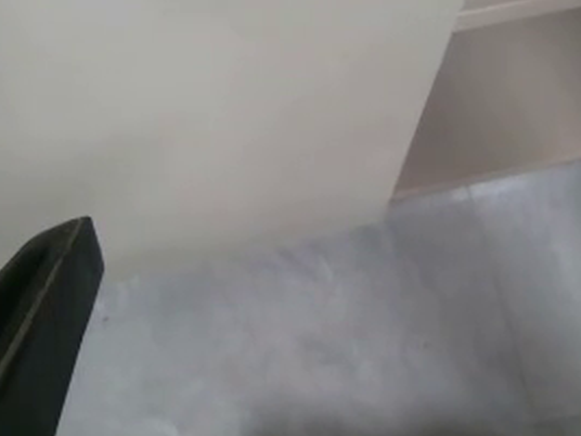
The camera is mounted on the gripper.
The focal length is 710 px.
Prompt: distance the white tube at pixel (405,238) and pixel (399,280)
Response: not in view

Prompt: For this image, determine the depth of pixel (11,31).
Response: 30.5 cm

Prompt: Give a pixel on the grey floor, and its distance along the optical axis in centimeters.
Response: (337,369), 74.5 cm

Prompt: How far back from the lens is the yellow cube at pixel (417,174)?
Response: no yellow cube in view

